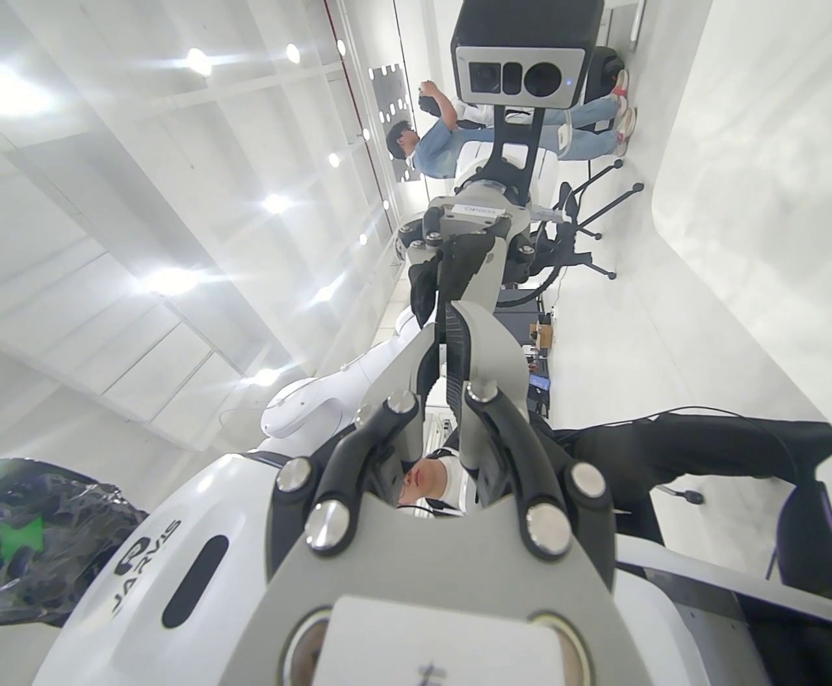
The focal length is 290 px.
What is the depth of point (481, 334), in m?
0.102
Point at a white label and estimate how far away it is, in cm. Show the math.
Location: (377, 644)
Endpoints: (325, 641), (558, 641)
Apparent size = 558 - 325 = 233 px
True size: about 3.6 cm
Distance from the camera = focal length * true size / apparent size = 290 * 3.6 / 233 = 4.5 cm
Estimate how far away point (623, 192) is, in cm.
205.7
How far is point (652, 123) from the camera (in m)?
1.704
